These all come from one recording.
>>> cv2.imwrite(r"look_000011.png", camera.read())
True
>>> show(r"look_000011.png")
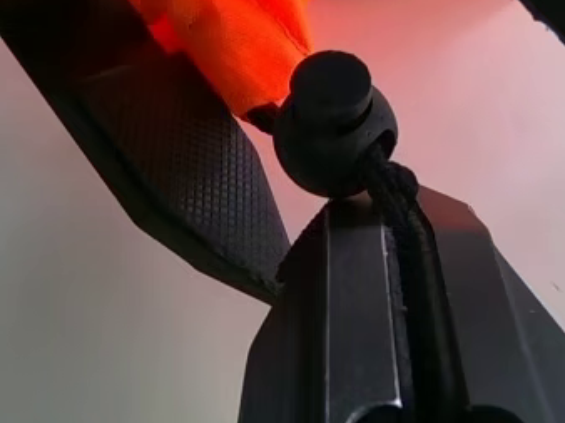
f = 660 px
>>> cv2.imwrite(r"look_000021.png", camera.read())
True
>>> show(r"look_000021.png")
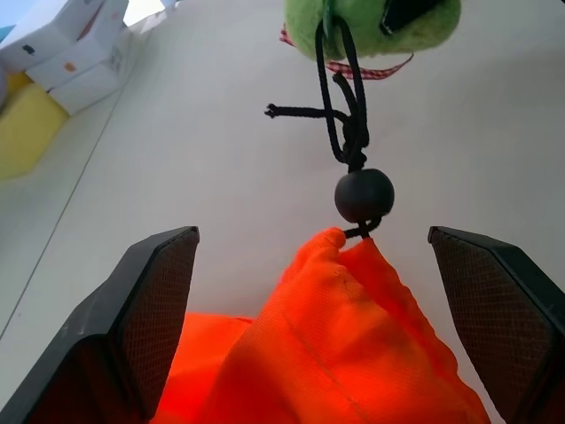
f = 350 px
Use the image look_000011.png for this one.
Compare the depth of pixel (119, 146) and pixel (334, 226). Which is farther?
Pixel (119, 146) is deeper.
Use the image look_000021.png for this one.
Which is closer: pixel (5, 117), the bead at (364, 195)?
The bead at (364, 195), by the look of it.
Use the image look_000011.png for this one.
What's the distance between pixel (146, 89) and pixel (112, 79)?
Roughly 0.005 m.
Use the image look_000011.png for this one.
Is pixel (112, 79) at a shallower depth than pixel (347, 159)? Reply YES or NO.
NO
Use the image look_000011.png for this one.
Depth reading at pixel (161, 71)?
Roughly 0.111 m from the viewpoint.
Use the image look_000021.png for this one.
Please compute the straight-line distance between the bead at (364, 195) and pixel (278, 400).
Best guess: 0.059 m.
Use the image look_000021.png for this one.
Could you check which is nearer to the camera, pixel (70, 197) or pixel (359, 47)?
Pixel (359, 47) is closer to the camera.
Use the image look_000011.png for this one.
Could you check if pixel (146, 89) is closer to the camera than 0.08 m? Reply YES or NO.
NO
